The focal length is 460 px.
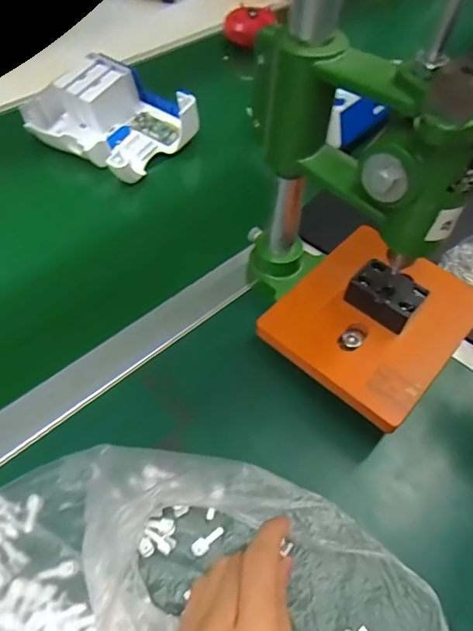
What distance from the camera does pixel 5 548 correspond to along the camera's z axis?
0.306 m

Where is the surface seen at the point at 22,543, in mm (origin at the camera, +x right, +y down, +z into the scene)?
(-141, 150, 306)

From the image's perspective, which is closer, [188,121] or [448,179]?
[448,179]

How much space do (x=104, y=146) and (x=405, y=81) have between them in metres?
0.379

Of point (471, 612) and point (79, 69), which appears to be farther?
point (79, 69)

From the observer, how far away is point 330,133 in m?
0.535

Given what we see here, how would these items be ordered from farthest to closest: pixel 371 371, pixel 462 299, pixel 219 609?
pixel 462 299 → pixel 371 371 → pixel 219 609

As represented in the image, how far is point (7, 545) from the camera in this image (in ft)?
1.009

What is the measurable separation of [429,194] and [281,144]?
0.112 metres

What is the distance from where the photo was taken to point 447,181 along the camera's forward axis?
0.831 ft

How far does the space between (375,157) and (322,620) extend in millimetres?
287

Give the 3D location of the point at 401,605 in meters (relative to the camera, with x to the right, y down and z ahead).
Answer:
(0.105, 0.184, 0.295)

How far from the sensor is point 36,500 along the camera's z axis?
1.055 feet

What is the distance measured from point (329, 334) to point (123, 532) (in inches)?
8.20

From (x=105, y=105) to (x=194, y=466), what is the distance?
44.3cm

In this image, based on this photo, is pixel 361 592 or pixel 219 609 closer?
pixel 219 609

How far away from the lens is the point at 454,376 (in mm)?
411

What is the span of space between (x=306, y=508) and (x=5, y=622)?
0.656 ft

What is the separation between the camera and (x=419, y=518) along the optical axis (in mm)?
336

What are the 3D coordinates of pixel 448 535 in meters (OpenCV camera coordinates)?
(0.152, 0.157, 0.332)

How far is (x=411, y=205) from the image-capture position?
0.281 m

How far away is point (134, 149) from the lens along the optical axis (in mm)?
565

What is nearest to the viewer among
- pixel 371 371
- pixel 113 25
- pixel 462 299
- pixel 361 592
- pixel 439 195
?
pixel 439 195
